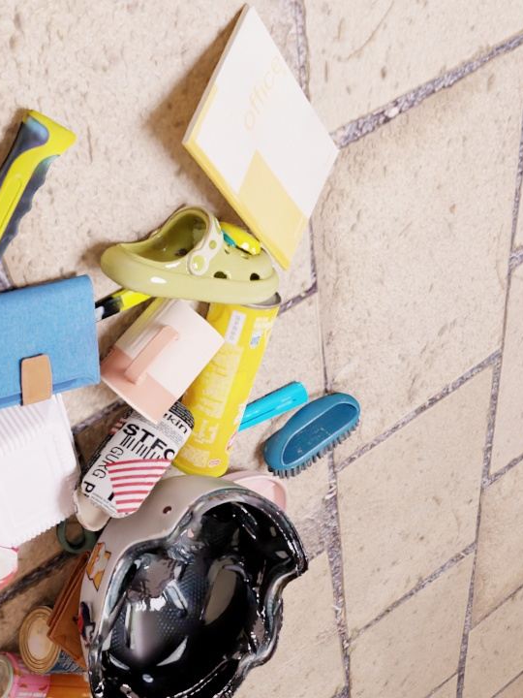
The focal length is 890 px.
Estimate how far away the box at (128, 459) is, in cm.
89.6
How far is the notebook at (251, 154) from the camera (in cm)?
81.1
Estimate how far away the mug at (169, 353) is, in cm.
84.5
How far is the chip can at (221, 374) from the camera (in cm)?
94.0
